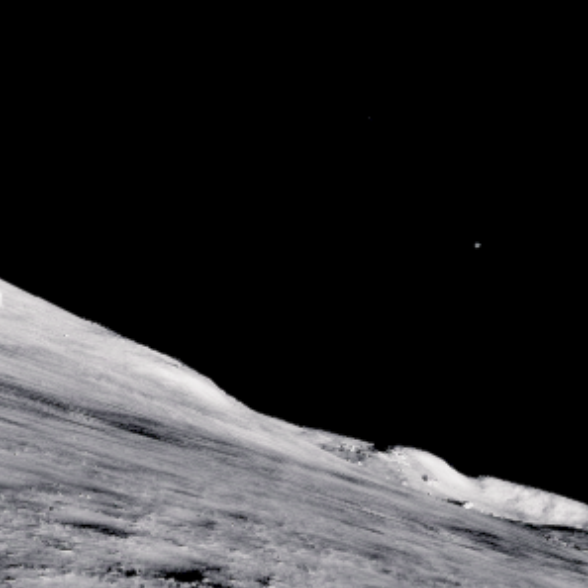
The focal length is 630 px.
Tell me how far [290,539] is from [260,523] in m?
0.71

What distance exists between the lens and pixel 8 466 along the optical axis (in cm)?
693

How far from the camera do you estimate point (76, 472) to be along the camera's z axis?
26.3ft

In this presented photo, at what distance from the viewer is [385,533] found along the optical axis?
43.7ft

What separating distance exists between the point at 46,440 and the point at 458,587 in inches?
268

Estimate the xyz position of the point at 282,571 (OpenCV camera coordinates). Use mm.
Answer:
(-104, 2756, 6007)

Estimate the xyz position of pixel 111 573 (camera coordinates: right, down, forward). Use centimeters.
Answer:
(-122, 191, 420)

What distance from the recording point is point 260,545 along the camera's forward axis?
7030mm

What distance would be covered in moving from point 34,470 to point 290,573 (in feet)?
10.5

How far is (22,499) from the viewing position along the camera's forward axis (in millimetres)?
5533

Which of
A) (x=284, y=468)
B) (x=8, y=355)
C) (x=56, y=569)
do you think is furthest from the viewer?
(x=8, y=355)

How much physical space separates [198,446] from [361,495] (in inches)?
318

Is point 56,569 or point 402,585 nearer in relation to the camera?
point 56,569

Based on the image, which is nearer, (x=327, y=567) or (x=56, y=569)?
(x=56, y=569)

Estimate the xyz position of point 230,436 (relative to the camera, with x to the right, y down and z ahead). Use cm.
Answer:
(-468, 1115, 4760)

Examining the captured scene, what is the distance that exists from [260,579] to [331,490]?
63.1ft

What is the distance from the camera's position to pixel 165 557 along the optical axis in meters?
5.09

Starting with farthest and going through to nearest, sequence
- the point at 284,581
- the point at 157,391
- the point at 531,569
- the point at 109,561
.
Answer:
the point at 157,391 → the point at 531,569 → the point at 284,581 → the point at 109,561

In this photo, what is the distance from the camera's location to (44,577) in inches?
146

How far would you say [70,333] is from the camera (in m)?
75.9

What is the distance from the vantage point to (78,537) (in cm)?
485

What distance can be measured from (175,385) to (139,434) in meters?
56.4

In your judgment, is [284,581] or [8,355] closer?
[284,581]
